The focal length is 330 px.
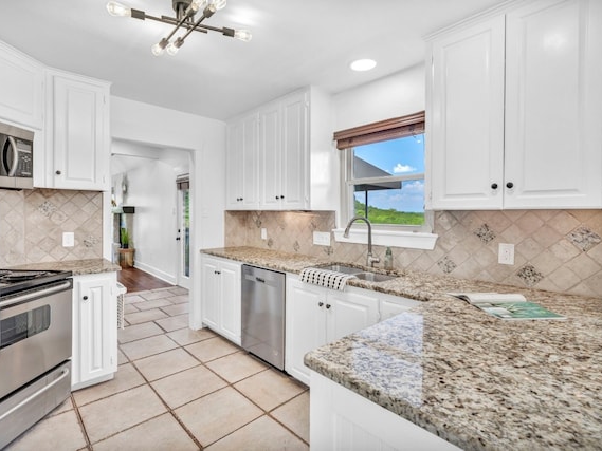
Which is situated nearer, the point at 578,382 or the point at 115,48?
the point at 578,382

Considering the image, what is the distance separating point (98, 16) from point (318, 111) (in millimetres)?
1684

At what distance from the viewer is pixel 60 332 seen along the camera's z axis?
214cm

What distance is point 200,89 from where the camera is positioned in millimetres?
2843

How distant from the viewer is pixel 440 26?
1.91m

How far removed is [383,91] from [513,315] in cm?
194

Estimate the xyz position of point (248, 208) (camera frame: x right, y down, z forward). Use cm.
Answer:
(-57, -18, 349)

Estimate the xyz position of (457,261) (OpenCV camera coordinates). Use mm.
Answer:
(1054, 243, 2221)

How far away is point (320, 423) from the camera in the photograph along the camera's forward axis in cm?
96

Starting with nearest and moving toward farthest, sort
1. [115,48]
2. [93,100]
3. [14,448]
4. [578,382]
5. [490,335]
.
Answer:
[578,382], [490,335], [14,448], [115,48], [93,100]

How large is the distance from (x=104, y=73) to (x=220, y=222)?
6.00 feet

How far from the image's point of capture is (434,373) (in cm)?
86

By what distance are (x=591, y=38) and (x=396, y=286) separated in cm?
147

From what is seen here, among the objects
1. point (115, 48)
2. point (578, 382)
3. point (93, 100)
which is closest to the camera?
point (578, 382)

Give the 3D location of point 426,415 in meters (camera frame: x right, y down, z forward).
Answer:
(0.27, 0.40, 0.70)

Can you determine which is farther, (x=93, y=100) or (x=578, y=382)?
(x=93, y=100)

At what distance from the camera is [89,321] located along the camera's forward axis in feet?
7.71

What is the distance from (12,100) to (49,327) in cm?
154

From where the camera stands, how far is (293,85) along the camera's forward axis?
2794 millimetres

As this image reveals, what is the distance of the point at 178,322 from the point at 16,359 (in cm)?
198

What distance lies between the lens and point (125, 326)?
3604mm

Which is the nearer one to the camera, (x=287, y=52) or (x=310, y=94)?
(x=287, y=52)

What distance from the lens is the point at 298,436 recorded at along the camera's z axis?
1.91 m
